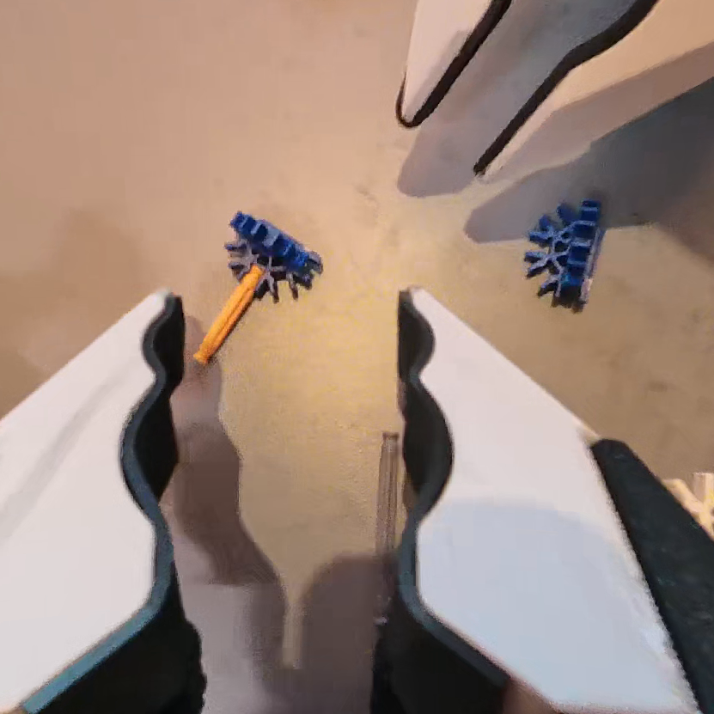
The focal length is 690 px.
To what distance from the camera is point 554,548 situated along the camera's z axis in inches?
3.12

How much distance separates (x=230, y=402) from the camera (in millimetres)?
157

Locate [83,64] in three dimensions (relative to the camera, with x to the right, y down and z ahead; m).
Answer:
(-0.070, -0.074, 0.171)

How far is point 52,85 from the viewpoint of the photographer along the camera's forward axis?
171mm

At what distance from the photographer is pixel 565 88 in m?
0.120

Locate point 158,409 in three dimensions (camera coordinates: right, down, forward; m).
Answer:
(-0.030, 0.008, 0.099)

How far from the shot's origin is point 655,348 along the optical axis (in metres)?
0.157

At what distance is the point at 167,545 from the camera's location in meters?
0.076

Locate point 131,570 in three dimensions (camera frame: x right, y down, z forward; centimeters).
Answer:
(-2.5, 2.3, 7.2)

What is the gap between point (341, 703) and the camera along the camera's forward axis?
147 millimetres

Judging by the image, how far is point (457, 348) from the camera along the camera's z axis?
11.4 cm

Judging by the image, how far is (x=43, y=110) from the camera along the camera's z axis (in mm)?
170
